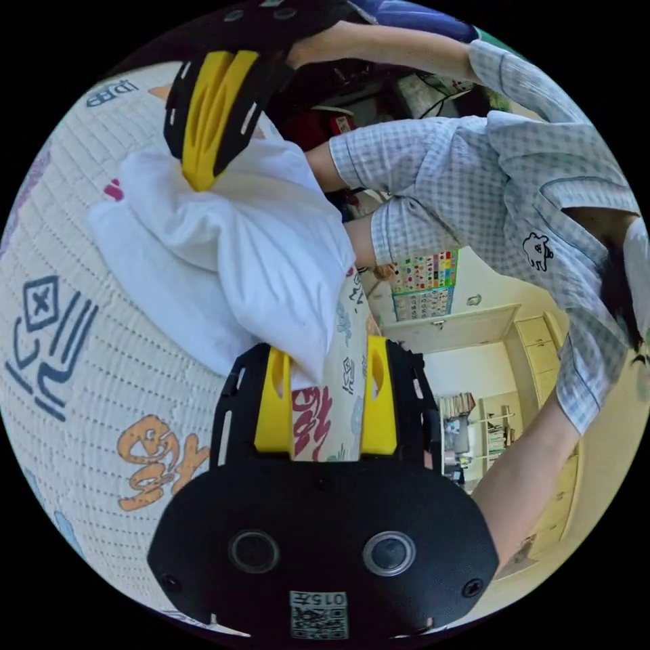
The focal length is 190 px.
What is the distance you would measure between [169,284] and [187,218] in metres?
0.041

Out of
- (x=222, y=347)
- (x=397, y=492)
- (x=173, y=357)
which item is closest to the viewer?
(x=397, y=492)

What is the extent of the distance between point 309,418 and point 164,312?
13.7 centimetres

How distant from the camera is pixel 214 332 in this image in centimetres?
9.7

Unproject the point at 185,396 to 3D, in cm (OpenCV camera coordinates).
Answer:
(-7.1, 3.3, 7.7)

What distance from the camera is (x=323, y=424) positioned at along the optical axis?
0.177m

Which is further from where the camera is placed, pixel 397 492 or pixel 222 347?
pixel 222 347

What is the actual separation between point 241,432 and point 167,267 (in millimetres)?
88

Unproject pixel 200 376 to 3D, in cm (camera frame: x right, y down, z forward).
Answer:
(-6.7, 2.4, 8.7)

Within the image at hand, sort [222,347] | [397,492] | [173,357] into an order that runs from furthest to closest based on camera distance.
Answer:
[222,347] → [173,357] → [397,492]

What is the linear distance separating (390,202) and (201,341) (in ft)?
1.472

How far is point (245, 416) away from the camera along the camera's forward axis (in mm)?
70

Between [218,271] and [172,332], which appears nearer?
[172,332]

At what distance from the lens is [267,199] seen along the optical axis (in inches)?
5.61

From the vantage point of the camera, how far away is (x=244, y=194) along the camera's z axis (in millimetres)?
123

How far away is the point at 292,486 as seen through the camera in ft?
0.143

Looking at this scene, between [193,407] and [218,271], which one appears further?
[218,271]

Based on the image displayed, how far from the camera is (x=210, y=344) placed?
0.310ft

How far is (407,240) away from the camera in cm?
37.0

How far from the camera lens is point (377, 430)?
6.6 cm

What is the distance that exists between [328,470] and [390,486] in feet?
0.063

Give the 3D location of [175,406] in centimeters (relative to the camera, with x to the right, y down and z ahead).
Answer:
(-7.4, 3.7, 7.1)
